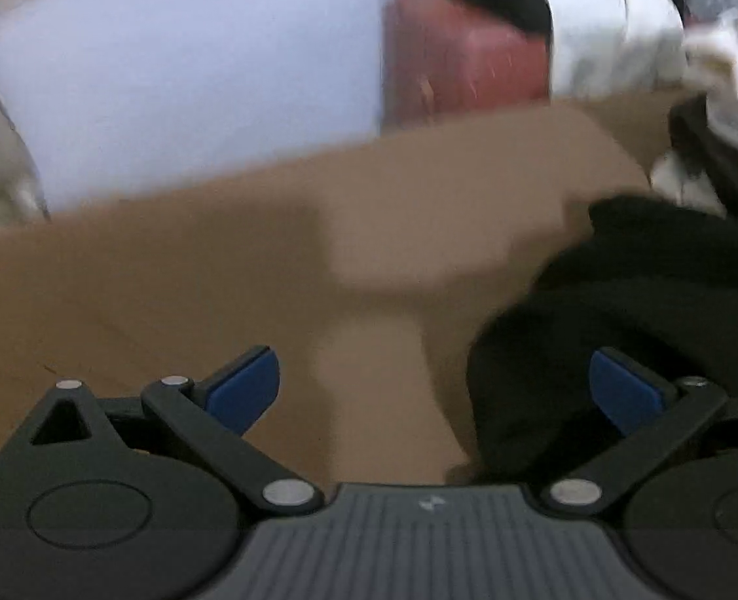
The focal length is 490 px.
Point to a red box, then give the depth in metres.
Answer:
(461,55), 0.438 metres

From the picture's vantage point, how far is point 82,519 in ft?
0.175

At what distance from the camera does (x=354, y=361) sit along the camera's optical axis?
0.964 ft

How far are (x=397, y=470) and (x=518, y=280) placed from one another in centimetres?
15.2

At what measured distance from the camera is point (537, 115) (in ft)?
1.398

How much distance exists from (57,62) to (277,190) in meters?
0.436

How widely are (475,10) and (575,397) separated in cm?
43.6

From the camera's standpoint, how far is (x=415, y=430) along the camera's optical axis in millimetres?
264

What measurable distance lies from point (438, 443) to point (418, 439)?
1.1 centimetres

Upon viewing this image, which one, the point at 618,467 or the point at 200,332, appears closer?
the point at 618,467

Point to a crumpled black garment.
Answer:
(672,331)

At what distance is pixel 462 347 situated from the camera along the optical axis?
0.293 metres

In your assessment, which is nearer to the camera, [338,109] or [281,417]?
[281,417]

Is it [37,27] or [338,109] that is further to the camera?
[338,109]

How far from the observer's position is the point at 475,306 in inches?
12.16

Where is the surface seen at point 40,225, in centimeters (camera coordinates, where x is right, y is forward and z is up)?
(-33.4, 40.7, 6.4)

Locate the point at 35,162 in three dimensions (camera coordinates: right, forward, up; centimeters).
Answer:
(-52.6, 60.5, 19.4)

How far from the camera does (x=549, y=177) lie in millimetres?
374

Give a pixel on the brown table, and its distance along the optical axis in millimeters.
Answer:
(161, 291), 341 millimeters

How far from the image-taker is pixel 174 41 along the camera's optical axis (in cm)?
55.4
